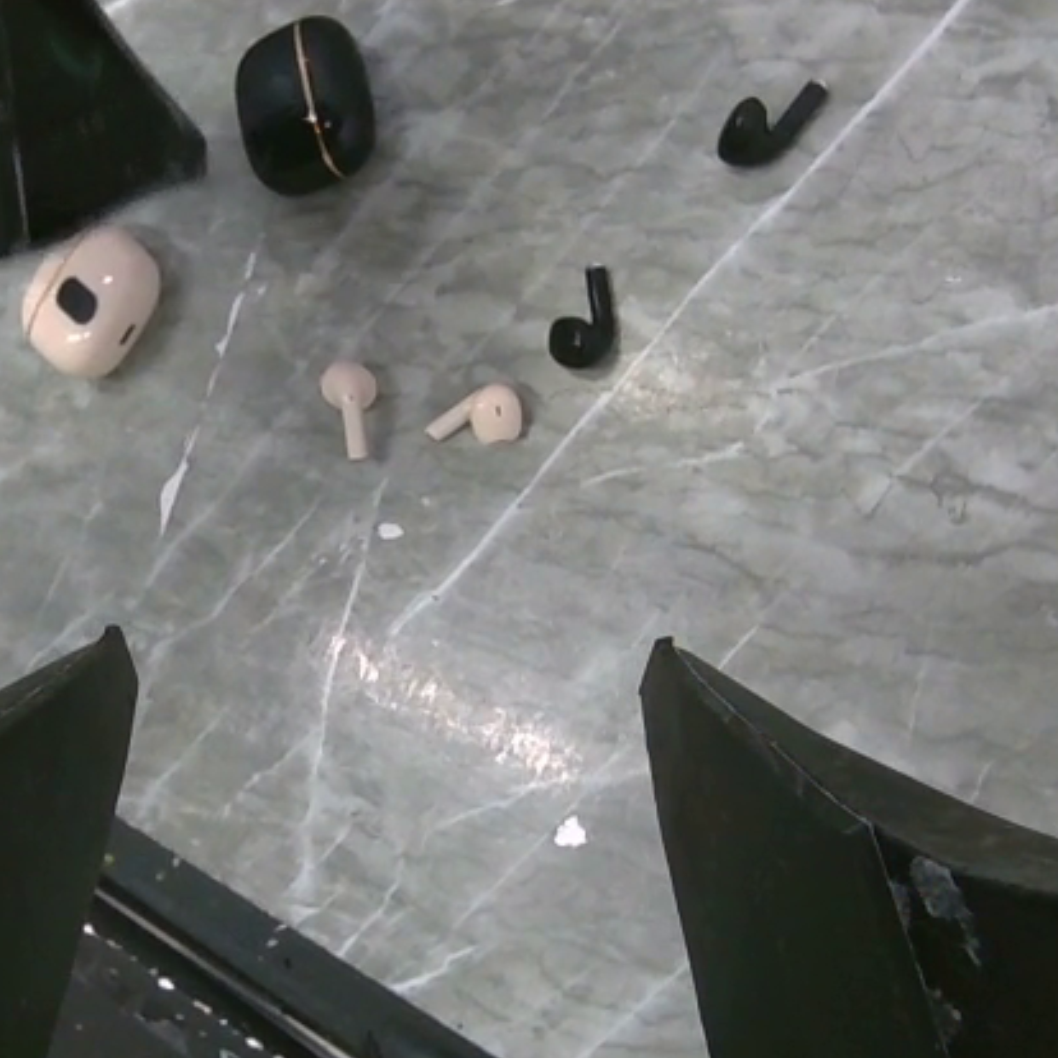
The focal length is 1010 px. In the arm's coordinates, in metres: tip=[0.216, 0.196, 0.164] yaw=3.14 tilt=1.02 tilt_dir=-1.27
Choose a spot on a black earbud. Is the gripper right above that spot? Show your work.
Black earbud: pixel (750, 141)
Where the gripper would land: (639, 643)
Gap right in the picture ~ 0.036 m
Gap up in the picture ~ 0.135 m
Picture right, in the arm's axes = (cos(yaw), sin(yaw)) = (cos(3.14), sin(3.14)) = (-1.000, 0.002)
Picture up, in the arm's axes = (-sin(yaw), cos(yaw)) = (-0.002, -1.000)
Move = gap right * picture right + gap up * picture up = 0.036 * (-1.000, 0.002) + 0.135 * (-0.002, -1.000) = (-0.036, -0.135) m
New position = tip + move = (0.216, 0.196) + (-0.036, -0.135) = (0.180, 0.061) m
Length of the move = sqrt((-0.036)**2 + (-0.135)**2) = 0.140 m
Lined up (within 0.02 m)? 0.140 >= 0.02, so no
